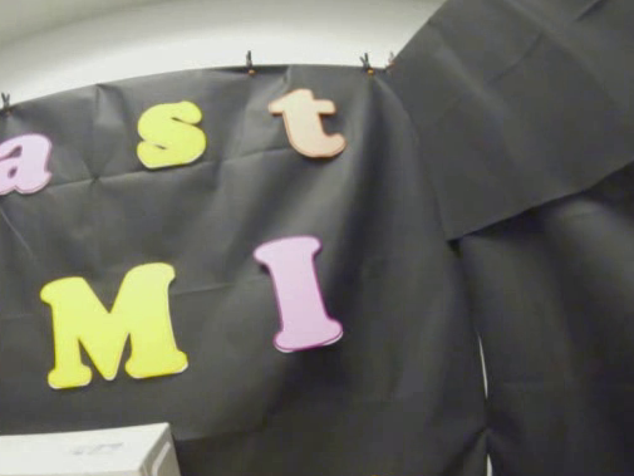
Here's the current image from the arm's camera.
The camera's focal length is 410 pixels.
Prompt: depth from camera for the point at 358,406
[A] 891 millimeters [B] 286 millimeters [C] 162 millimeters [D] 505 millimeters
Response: A

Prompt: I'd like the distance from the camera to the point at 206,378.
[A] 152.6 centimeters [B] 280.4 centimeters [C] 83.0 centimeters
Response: C

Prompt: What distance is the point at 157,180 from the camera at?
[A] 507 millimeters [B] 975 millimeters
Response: B

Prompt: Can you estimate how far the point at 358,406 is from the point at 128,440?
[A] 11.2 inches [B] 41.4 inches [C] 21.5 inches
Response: C

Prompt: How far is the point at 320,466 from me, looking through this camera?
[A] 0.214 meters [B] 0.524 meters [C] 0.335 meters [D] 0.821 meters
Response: D

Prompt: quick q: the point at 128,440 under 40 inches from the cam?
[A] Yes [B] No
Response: A

